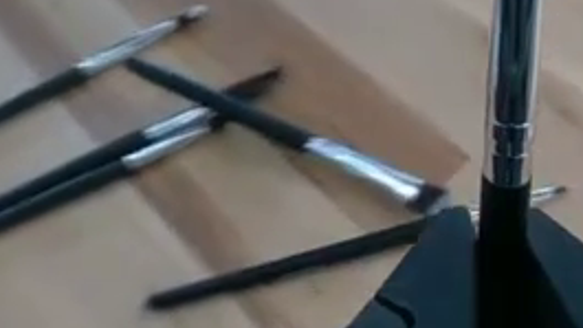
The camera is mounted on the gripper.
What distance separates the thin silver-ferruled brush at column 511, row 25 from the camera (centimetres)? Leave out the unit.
7.9

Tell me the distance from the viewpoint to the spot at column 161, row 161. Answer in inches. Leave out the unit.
10.8

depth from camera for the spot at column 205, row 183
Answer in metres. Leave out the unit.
0.264

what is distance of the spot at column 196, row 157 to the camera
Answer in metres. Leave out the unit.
0.270

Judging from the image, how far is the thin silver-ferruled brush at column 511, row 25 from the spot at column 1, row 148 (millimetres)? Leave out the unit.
258

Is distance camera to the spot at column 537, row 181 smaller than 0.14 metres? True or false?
False.

